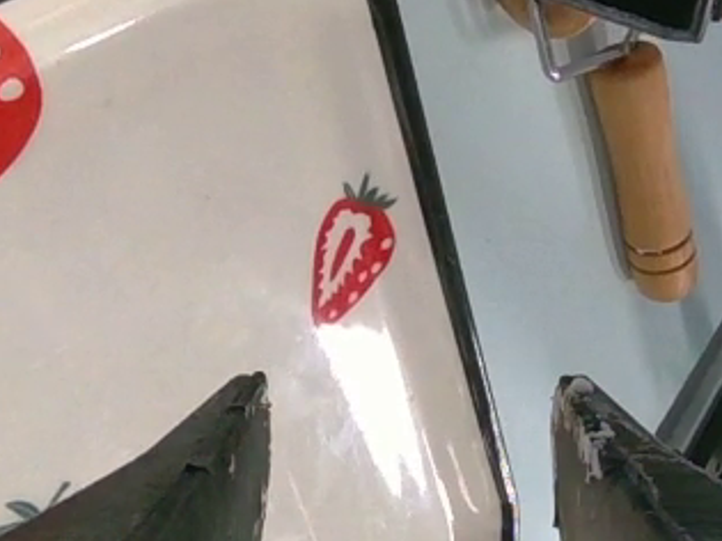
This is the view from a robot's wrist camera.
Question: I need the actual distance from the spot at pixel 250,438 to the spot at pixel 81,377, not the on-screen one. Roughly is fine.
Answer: 4 inches

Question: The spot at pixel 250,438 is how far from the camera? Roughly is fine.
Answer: 5 inches

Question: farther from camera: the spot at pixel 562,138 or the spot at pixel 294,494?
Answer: the spot at pixel 562,138

